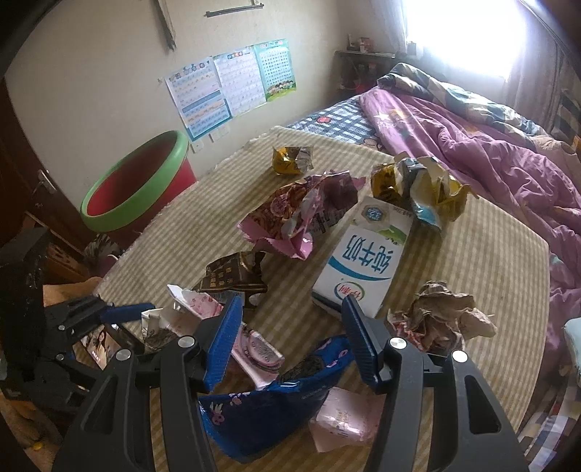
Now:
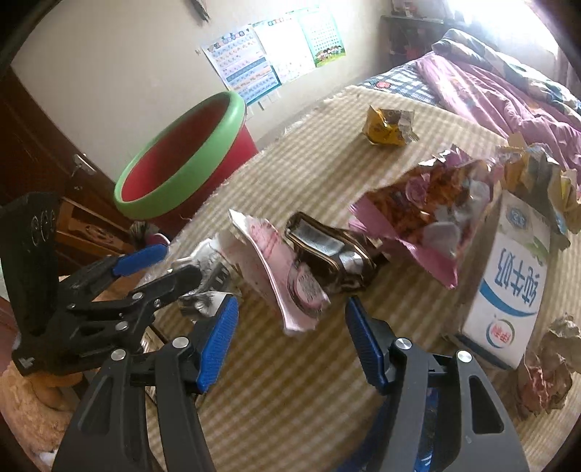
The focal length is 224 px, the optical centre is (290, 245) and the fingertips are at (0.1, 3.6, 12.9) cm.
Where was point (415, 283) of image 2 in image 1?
[293, 268]
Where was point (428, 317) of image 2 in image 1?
[303, 292]
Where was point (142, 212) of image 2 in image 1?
[104, 226]
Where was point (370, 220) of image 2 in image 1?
[252, 231]
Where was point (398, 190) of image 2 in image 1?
[265, 208]
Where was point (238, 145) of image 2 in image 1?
[180, 175]
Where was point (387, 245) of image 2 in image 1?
[261, 243]
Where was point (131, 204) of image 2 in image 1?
[95, 218]
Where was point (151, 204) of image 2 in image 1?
[112, 220]
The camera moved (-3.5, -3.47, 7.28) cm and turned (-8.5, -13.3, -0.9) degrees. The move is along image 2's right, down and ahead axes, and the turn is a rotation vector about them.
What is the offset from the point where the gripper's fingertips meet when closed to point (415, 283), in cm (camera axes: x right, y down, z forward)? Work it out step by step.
In image 1: (293, 268)
Lens distortion: too large to triangulate
Depth by eye ~ 13.7 cm
Right of the camera ~ 8.7 cm
Down from the camera ~ 2.6 cm
Offset = (right, down, depth) - fingertips = (8.7, 2.6, 13.7) - (0.1, 3.6, 12.9) = (8.6, -1.0, 0.8) cm
Between the fingers? no
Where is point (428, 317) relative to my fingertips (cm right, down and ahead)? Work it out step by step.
In image 1: (303, 292)
Lens distortion: too large to triangulate
Depth by eye ~ 12.3 cm
Right of the camera ~ 9.2 cm
Down from the camera ~ 4.9 cm
Offset = (right, down, depth) - fingertips = (9.2, 4.9, 12.3) - (0.1, 3.6, 12.9) = (9.1, 1.3, -0.6) cm
Between the fingers? no
